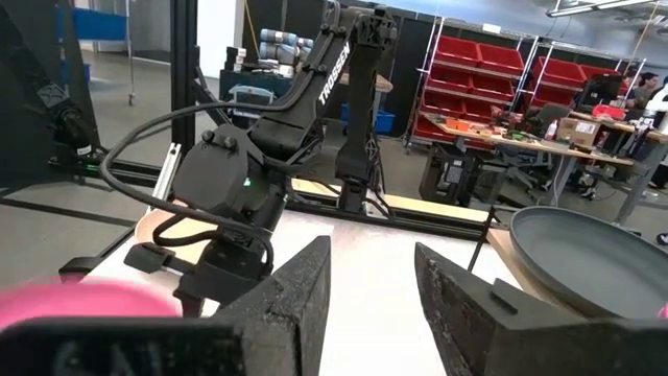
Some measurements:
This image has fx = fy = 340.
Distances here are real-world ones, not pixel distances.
| distance the point at <295, 27> to the point at <14, 211> | 10.3 ft. |
| camera depth of the point at <99, 123> | 10.4 ft. |
| depth at the point at <14, 211> | 6.2 ft. |
| less depth (the point at <295, 27> vs the point at <303, 259>) | The point at <303, 259>. |
| the point at <71, 107> to the point at <609, 248> depth separation | 0.7 ft. |
| depth reading for the point at <279, 40> | 8.1 ft. |
| the point at <279, 40>–the point at <609, 248> distance | 8.1 ft. |
